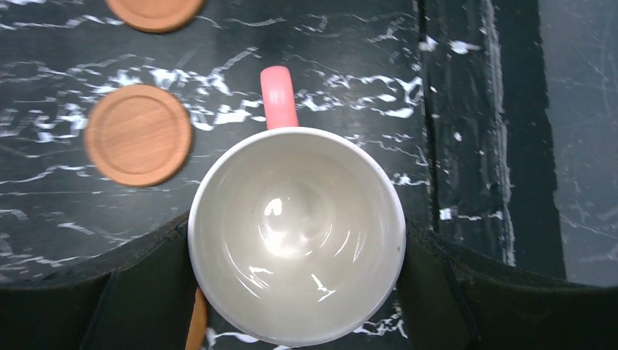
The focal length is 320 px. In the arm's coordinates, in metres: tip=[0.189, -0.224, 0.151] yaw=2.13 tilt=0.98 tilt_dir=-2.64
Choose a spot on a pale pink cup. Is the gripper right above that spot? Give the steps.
Pale pink cup: pixel (296, 225)
Going straight down, the gripper lands at: (298, 215)
Error right in the picture ≈ 0.000 m
Error up in the picture ≈ -0.004 m
Picture right, in the arm's axes = (cos(yaw), sin(yaw)) = (cos(2.13), sin(2.13)) = (-0.531, 0.848)
Picture up, in the arm's axes = (-sin(yaw), cos(yaw)) = (-0.848, -0.531)
Move = error right · picture right + error up · picture up = 0.000 · (-0.531, 0.848) + (-0.004) · (-0.848, -0.531) = (0.003, 0.002) m
New position = tip + move = (0.189, -0.224) + (0.003, 0.002) = (0.192, -0.222) m
Distance to move = √(0.003² + 0.002²) = 0.004 m
Lined up (within 0.02 m)? 0.004 < 0.02, so yes
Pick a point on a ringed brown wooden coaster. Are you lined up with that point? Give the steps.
Ringed brown wooden coaster: pixel (138, 130)
Going straight down, the gripper lands at: (298, 215)
Error right in the picture ≈ -0.132 m
Error up in the picture ≈ 0.071 m
Picture right, in the arm's axes = (cos(yaw), sin(yaw)) = (cos(2.13), sin(2.13)) = (-0.531, 0.848)
Picture up, in the arm's axes = (-sin(yaw), cos(yaw)) = (-0.848, -0.531)
Move = error right · picture right + error up · picture up = -0.132 · (-0.531, 0.848) + 0.071 · (-0.848, -0.531) = (0.010, -0.150) m
New position = tip + move = (0.189, -0.224) + (0.010, -0.150) = (0.199, -0.374) m
Distance to move = √(0.010² + (-0.150)²) = 0.150 m
Lined up (within 0.02 m)? 0.150 ≥ 0.02, so no
